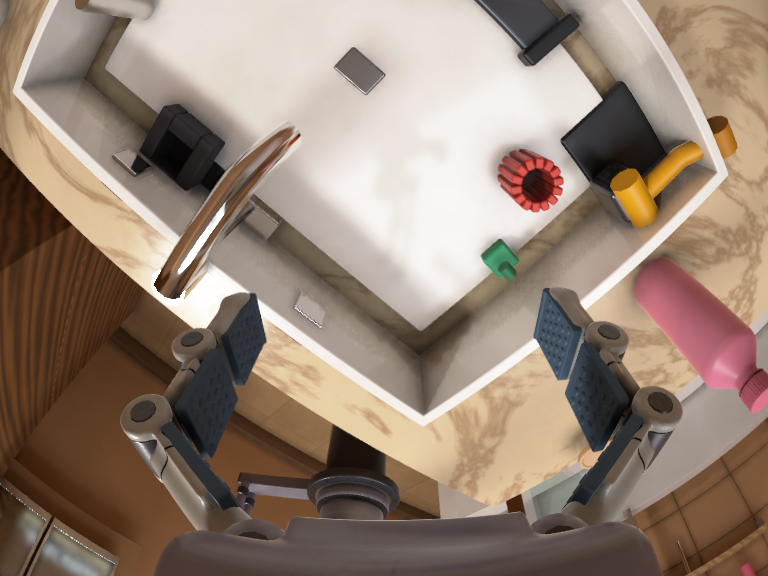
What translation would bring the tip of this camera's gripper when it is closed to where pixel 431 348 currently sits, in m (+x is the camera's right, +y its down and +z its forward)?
(0.045, 0.055, 0.260)

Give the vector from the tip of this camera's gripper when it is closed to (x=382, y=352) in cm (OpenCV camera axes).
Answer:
(-0.8, 5.2, 21.7)

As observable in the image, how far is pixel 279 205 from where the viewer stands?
0.32m

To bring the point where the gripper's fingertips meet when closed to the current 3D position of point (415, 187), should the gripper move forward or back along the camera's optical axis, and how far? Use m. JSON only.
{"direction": "forward", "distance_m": 0.169}

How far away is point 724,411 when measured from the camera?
1.34 meters

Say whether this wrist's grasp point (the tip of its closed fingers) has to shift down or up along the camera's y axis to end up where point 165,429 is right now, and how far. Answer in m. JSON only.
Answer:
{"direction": "down", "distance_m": 0.024}

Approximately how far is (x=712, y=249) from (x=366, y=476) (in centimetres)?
60.6

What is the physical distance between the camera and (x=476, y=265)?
13.48 inches

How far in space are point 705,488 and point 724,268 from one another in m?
2.01

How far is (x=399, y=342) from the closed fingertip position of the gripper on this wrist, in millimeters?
261

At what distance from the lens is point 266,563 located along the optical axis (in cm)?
3.9

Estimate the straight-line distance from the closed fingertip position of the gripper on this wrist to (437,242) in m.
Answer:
0.20

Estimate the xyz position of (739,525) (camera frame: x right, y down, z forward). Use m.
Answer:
(1.812, 1.210, 1.019)

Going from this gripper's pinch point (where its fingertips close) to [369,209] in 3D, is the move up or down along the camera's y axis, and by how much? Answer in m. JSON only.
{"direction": "up", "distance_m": 0.077}

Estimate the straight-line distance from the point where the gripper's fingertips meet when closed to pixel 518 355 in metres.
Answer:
0.19

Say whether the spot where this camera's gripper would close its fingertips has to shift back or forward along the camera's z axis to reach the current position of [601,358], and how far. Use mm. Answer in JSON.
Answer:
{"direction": "back", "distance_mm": 45}

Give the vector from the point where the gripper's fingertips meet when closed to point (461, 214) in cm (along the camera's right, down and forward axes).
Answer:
(6.1, -7.4, 17.9)

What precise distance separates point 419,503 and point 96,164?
2554 millimetres

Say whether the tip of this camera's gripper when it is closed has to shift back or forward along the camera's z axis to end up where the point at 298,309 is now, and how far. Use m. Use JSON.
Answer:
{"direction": "forward", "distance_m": 0.160}

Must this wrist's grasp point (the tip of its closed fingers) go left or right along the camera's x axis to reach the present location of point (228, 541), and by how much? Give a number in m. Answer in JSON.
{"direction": "left", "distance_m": 0.029}
